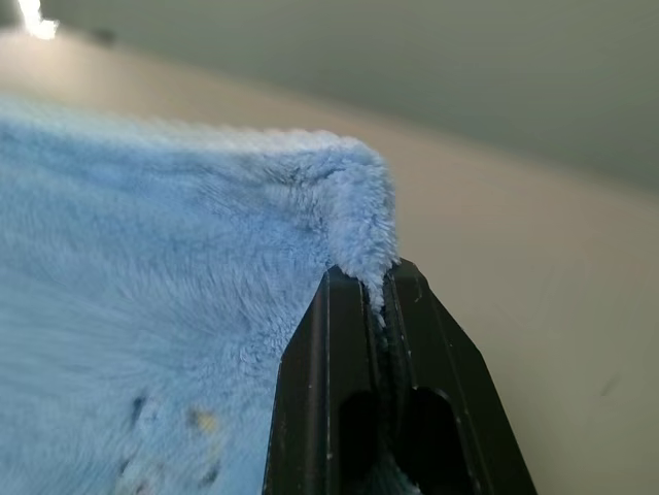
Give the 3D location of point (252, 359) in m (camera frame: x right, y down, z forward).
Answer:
(-0.018, 0.029, 0.104)

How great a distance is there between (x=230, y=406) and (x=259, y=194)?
0.176 feet

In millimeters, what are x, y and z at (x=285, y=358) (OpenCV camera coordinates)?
(-7, 19, 70)

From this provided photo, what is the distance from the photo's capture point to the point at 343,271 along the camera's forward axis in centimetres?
8.6

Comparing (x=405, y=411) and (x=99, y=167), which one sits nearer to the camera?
(x=405, y=411)

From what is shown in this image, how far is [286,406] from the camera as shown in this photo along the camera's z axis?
62 millimetres

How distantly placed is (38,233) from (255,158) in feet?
0.261

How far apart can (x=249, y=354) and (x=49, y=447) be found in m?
0.063

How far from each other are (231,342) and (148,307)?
0.028 m

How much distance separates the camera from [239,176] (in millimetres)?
103

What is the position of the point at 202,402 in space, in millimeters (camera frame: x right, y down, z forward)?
(-31, 39, 103)

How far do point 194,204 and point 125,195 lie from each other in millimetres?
23

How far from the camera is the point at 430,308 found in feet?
0.245

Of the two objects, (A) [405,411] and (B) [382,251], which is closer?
(A) [405,411]

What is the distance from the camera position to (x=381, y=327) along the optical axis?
78 mm

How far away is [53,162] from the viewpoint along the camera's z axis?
0.122m

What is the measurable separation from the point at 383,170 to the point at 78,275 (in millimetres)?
97

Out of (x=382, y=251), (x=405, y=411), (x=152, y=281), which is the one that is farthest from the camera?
(x=152, y=281)

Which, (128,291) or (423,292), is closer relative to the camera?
(423,292)

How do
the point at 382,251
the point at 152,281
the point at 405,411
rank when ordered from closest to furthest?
the point at 405,411
the point at 382,251
the point at 152,281

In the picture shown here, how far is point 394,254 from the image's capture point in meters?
0.086

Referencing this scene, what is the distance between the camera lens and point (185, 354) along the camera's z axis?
0.110 metres

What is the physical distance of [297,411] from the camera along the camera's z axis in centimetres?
6.1
